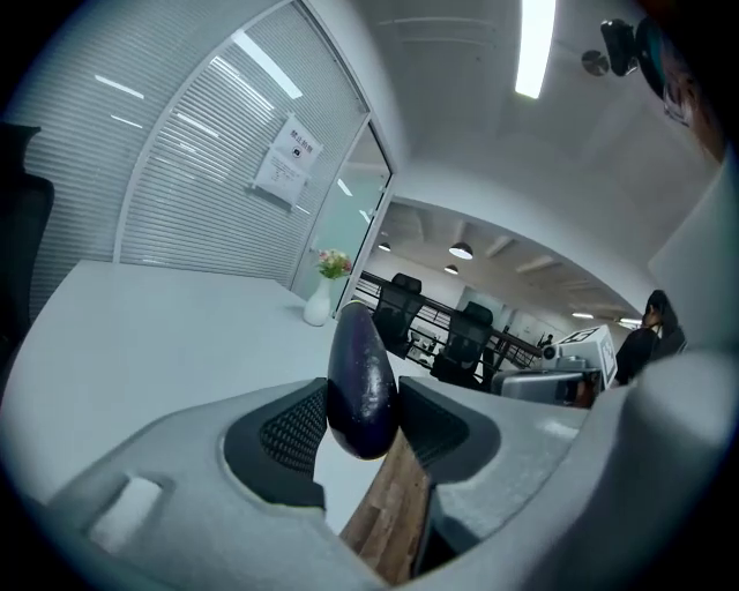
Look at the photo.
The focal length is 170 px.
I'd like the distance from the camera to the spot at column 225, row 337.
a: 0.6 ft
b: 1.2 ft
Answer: b
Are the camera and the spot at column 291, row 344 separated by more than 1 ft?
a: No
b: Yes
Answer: b
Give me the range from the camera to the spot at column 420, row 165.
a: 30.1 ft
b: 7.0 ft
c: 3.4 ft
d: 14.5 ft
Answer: b
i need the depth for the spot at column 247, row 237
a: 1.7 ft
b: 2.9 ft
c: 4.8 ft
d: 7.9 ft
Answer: b
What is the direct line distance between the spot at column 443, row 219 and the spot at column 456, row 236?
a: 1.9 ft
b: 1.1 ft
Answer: a
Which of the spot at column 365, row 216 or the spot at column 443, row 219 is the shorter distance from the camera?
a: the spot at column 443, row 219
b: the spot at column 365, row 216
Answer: b
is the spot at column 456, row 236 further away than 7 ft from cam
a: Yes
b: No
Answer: a
